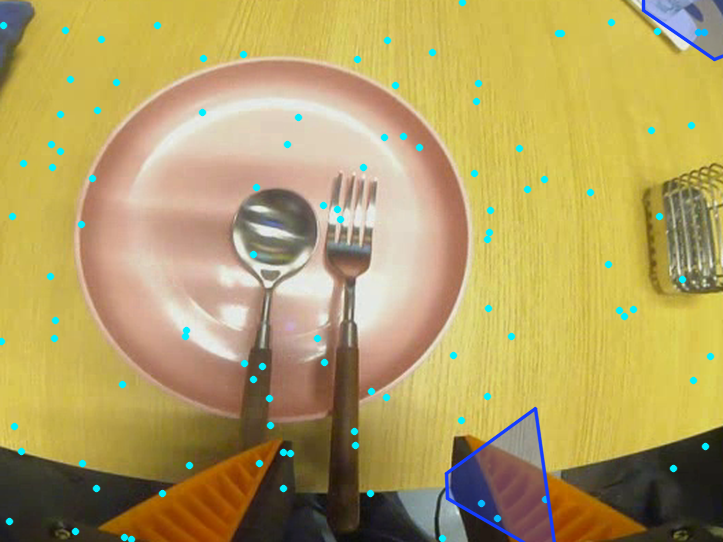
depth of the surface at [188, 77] 205 mm
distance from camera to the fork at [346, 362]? 214 mm
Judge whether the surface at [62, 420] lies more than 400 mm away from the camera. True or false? false
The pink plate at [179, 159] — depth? 222 mm
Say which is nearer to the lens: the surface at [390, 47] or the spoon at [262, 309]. the spoon at [262, 309]
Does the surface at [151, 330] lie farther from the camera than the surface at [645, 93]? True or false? false
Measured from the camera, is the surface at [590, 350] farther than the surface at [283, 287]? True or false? true
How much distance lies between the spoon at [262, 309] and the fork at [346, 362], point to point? 52 mm
